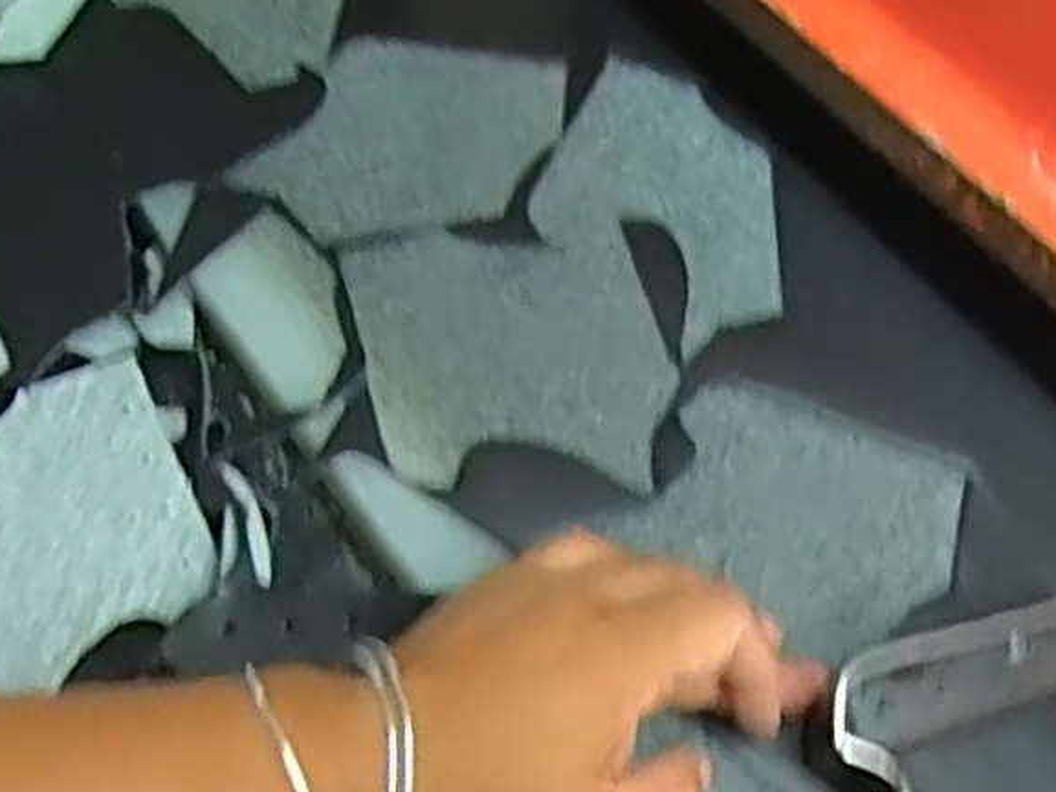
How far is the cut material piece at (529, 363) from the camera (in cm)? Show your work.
Edge pixels: (365, 369), (678, 371)
Physical size: about 11.8 cm
Apparent size = sqrt((678 - 365)^2 + (371 - 369)^2) = 313 px
Focal length: about 1180 px
Depth = focal length * physical size / apparent size = 1180 * 11.8 / 313 = 44.5 cm
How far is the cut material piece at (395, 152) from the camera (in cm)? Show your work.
Edge pixels: (226, 173), (507, 206)
Physical size: about 12.0 cm
Apparent size = sqrt((507 - 226)^2 + (206 - 173)^2) = 283 px
Depth = focal length * physical size / apparent size = 1180 * 12.0 / 283 = 50.0 cm
